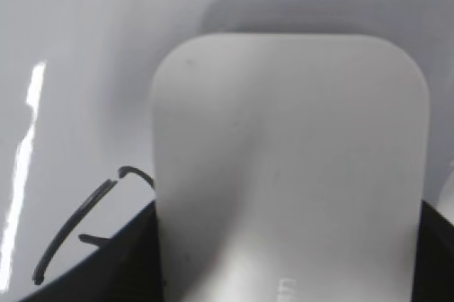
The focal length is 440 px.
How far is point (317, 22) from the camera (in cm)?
12.7
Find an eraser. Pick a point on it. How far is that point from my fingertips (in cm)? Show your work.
Where the fingertips would meet: pixel (285, 225), depth ~ 12.1 cm
Eraser: pixel (288, 205), depth ~ 9.9 cm
Ahead = object depth - fingertip depth = 9.9 - 12.1 = -2.2 cm
Right of the fingertips ~ 0.1 cm
Down from the fingertips ~ -0.9 cm
Distance = sqrt(ahead**2 + right**2 + down**2) = sqrt((-2.2)**2 + 0.1**2 + (-0.9)**2) = 2.4 cm
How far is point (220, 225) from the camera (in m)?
0.100
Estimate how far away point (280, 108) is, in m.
0.095
